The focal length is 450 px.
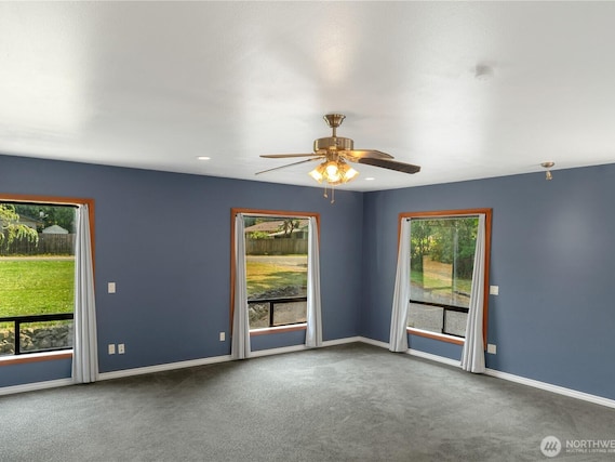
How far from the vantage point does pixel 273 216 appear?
259 inches

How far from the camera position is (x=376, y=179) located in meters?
5.93

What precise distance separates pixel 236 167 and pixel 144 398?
2.64m

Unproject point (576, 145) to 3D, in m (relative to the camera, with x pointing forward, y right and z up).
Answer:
(3.80, 2.24, 0.71)

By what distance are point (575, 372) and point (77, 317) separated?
17.8ft

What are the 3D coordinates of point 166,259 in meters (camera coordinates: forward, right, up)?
(5.51, -1.75, -0.35)

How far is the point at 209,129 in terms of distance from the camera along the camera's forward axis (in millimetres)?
3344

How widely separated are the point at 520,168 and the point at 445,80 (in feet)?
10.5

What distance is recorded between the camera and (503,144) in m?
3.79

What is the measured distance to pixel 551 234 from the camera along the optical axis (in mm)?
5142

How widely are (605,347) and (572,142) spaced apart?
234 cm

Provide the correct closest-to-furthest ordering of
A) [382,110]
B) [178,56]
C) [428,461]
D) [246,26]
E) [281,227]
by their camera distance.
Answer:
[246,26], [178,56], [382,110], [428,461], [281,227]

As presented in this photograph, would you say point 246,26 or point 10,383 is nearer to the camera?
point 246,26

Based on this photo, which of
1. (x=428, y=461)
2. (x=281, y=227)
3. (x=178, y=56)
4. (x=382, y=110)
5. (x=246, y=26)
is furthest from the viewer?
(x=281, y=227)

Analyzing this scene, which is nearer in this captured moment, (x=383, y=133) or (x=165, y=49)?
(x=165, y=49)

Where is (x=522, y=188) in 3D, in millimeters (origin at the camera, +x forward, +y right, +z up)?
(5417, 2561, 503)

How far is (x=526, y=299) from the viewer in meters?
5.34

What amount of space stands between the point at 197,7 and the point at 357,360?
17.7 feet

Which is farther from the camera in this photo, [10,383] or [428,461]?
[10,383]

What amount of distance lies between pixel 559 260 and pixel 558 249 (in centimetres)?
12

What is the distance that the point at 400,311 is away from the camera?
22.1 feet

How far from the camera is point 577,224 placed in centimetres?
493

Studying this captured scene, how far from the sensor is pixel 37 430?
3.73 meters
